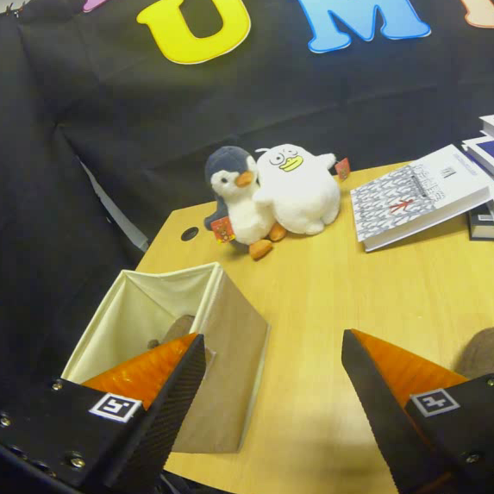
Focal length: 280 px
1. Suppose a detector swapped the horizontal pixel positions of the book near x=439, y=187 and the white toy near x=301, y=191, with x growing rightward. Would the x-value it gives the book be too small or too large?
too small
2. If a text caption were centered exactly between the book and the white toy, on which side of the caption would the book be: left or right?
right
